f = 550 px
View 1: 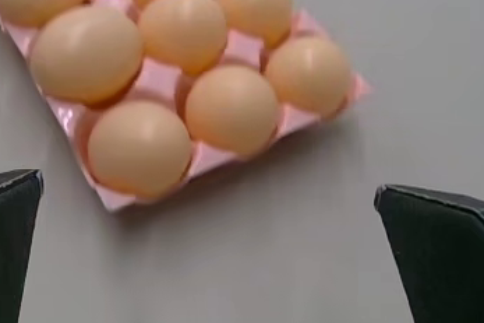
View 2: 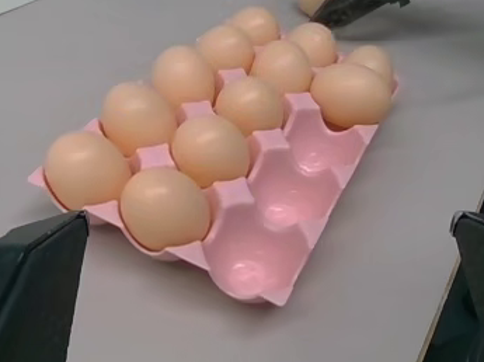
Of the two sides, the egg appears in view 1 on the left.
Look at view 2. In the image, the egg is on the left.
